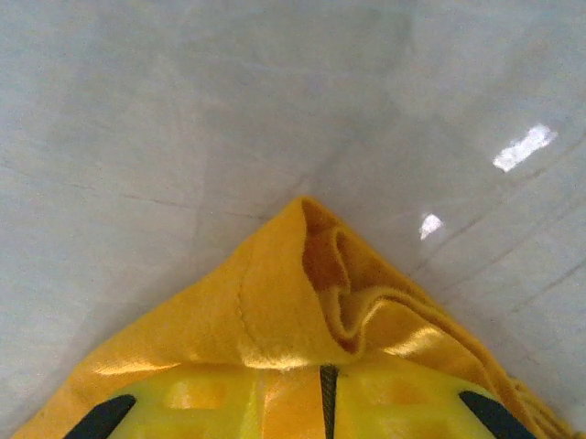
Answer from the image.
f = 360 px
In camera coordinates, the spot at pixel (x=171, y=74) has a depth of 6.2 cm.
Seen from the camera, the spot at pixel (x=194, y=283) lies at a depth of 8.4 cm.
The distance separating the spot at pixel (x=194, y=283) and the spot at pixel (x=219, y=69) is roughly 4.8 cm.
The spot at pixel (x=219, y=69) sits 6.1 cm from the camera.
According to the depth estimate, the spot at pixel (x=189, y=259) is 8.2 cm from the camera.
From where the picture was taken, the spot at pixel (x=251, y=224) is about 7.6 cm away.
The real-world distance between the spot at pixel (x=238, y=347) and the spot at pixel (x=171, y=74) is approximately 5.2 cm.
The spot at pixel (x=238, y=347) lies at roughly 6.9 cm from the camera.
